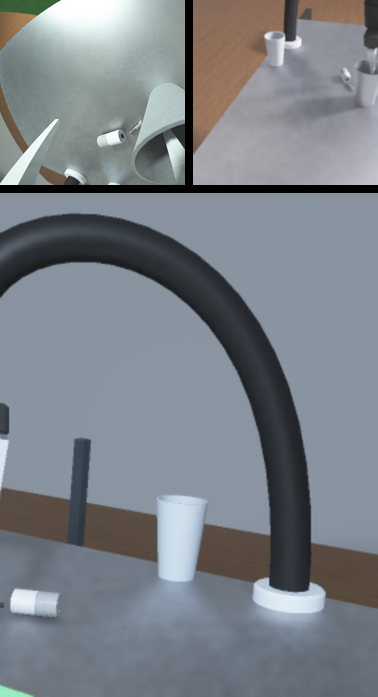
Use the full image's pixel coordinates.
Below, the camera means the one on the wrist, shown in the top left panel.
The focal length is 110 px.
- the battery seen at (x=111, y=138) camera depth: 7.4 inches
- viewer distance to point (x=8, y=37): 64.4 inches
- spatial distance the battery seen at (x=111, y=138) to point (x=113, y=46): 6.0 inches
